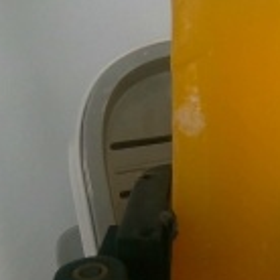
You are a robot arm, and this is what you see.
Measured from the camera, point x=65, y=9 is 8.0 in away.
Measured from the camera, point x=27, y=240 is 7.3 in away.
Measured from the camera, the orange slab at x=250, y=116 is 3.1 in away.
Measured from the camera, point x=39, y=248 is 7.3 in away.
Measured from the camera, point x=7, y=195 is 7.5 in away.
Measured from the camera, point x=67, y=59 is 7.8 in away.
